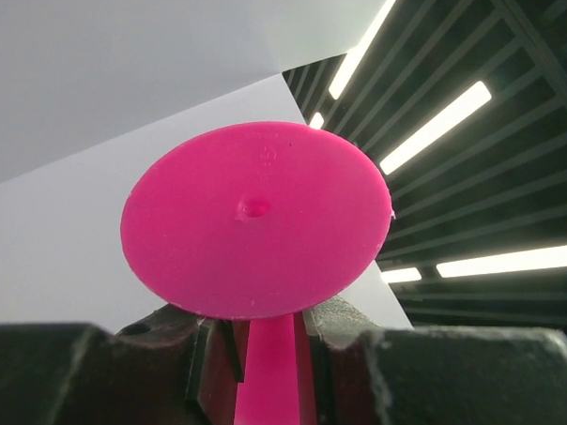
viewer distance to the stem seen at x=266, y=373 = 12 centimetres.
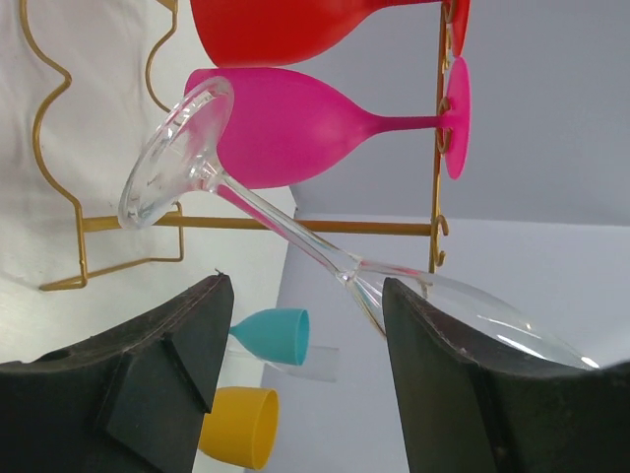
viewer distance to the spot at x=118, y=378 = 7 centimetres.
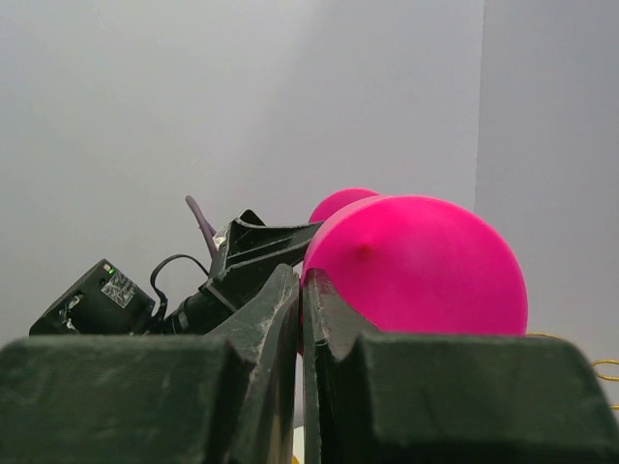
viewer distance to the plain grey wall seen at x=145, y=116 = 54 centimetres.
